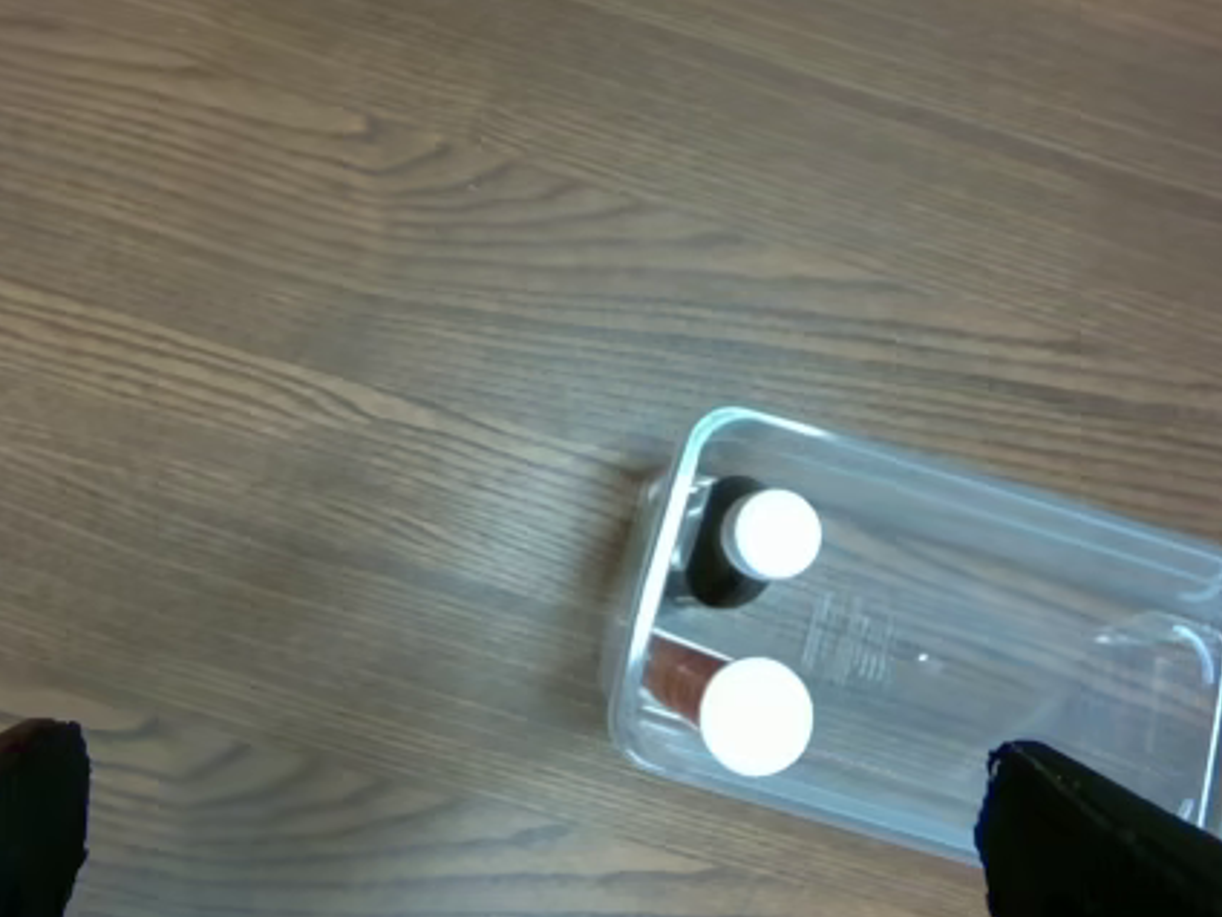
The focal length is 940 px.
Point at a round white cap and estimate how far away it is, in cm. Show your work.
Pixel: (753, 702)
Opposite edges: (755, 658), (755, 774)
Span in the image = 774 − 658 = 116 px
Real span ≈ 3.4 cm
Distance = focal length × real span / span in the image = 940 × 3.4 / 116 = 27.6 cm
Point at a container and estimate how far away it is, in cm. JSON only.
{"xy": [998, 615], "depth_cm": 44.0}
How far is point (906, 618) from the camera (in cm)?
43.4
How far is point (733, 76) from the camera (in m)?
0.461
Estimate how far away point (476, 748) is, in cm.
40.5
